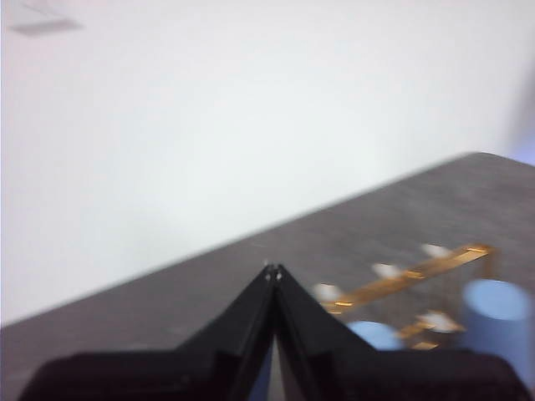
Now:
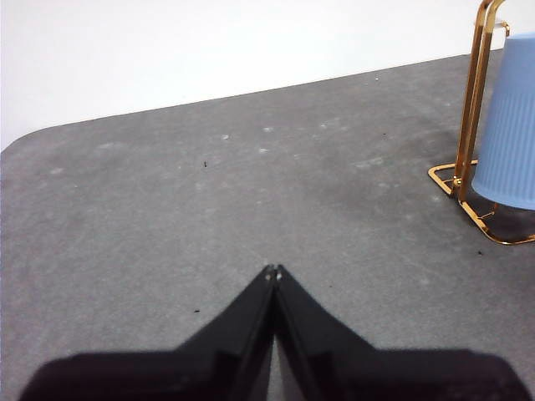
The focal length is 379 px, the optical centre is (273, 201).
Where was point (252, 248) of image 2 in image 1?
out of view
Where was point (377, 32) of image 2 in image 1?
[249, 208]
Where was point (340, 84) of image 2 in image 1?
[227, 258]
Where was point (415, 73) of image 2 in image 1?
[285, 240]
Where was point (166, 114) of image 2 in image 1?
[67, 318]
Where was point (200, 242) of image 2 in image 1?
out of view
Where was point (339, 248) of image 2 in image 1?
out of view
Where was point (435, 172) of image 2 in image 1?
hidden
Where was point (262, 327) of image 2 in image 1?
on the gripper
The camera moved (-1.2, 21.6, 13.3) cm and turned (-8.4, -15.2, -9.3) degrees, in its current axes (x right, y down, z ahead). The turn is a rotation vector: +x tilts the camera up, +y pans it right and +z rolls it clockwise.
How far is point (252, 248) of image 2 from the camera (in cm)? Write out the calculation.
Same point in image 1: out of view, so can't triangulate
Depth by eye ≈ 33.9 cm
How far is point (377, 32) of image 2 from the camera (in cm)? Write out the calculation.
Same point in image 1: (249, 208)
Lens distortion: small
With the camera's turn undone = (249, 208) rotated by (8.4, 15.2, 9.3) degrees = (354, 156)
Shift in y = 156 - 32 = 124 px
Pixels from centre = 156 - 201 = -45 px
Depth = (focal length * move down - pixels from centre * move ahead) / shift = (379 * 21.6 - (-45) * 13.3) / 124 = (8186.4 - (-598.5)) / 124 = 8784.9 / 124 = 70.8 cm
